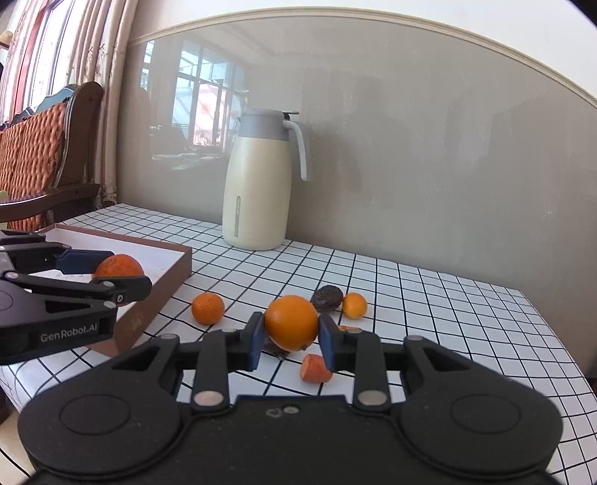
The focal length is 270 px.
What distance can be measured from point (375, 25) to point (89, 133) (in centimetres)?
86.7

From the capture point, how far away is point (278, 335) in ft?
0.444

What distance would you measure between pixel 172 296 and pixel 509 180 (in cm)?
70.0

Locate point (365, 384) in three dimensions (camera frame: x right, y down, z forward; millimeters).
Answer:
(19, 33, 63)

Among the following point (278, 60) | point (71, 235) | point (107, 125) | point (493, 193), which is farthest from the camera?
point (107, 125)

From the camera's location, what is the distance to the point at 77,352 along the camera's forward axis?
0.722 ft

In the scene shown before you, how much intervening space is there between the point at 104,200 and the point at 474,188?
3.468 feet

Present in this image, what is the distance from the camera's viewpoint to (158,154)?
0.709m

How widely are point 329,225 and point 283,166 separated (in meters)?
0.187

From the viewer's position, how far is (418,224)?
56.4 cm

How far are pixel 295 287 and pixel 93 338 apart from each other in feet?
1.125

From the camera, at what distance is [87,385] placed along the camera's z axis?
0.049 metres

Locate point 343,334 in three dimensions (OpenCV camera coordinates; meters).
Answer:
(0.020, 0.032, 0.104)

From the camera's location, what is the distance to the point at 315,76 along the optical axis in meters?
0.528

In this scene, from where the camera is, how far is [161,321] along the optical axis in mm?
306

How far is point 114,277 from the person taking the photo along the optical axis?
0.513 feet

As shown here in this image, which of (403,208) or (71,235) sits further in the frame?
(403,208)

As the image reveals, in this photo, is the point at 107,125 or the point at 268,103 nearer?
the point at 268,103

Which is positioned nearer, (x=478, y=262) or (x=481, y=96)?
(x=481, y=96)

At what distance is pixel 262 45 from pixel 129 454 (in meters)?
0.733

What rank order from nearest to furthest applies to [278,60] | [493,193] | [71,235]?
1. [71,235]
2. [493,193]
3. [278,60]

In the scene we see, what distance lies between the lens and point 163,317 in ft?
1.030

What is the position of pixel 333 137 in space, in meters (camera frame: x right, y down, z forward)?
(0.092, -0.251, 0.563)
